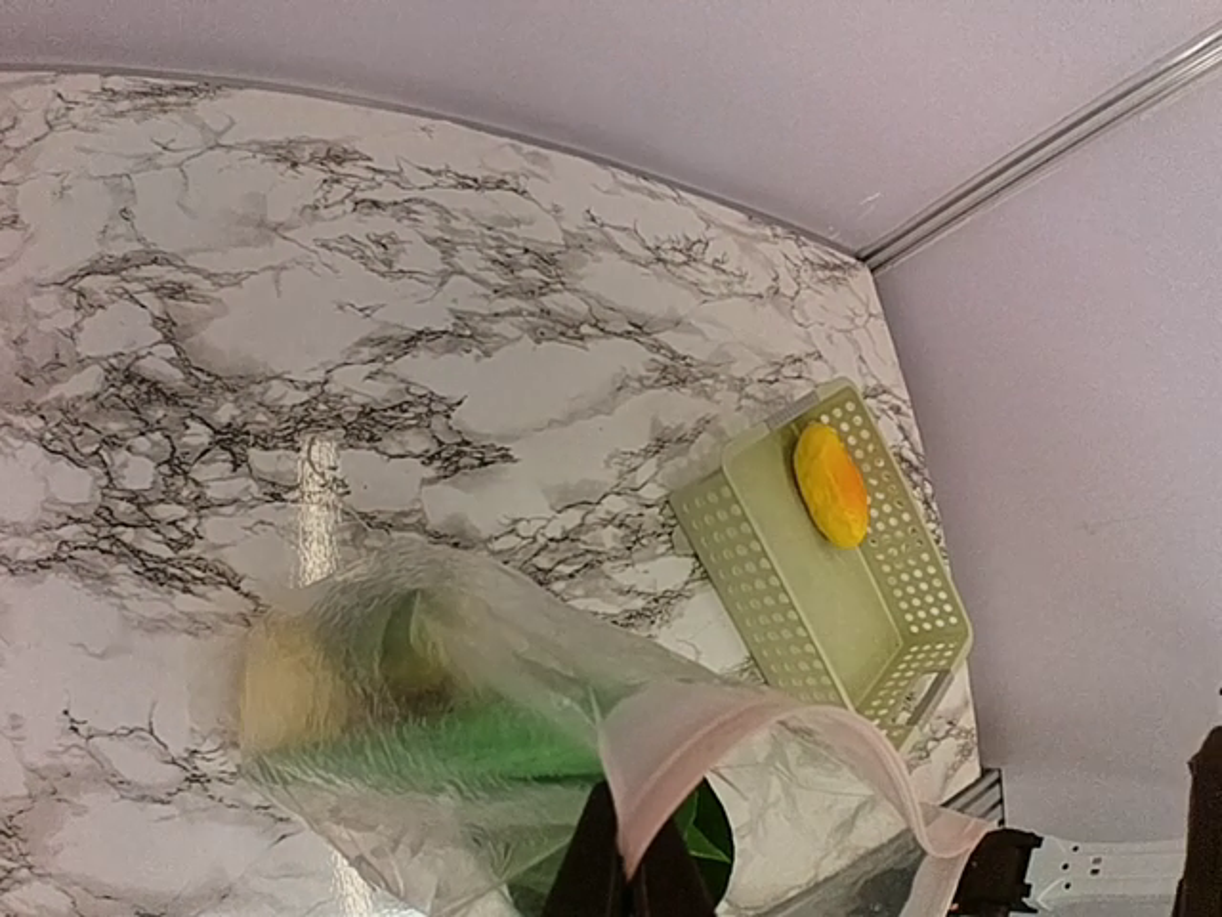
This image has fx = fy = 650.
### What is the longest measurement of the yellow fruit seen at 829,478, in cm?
From one end to the other, the yellow fruit seen at 829,478 is roughly 11.7 centimeters.

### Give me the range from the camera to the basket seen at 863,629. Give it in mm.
From the viewpoint of this photo, the basket seen at 863,629 is 592 millimeters away.

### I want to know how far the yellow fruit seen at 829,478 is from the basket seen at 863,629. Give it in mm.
The Euclidean distance from the yellow fruit seen at 829,478 to the basket seen at 863,629 measures 159 millimeters.

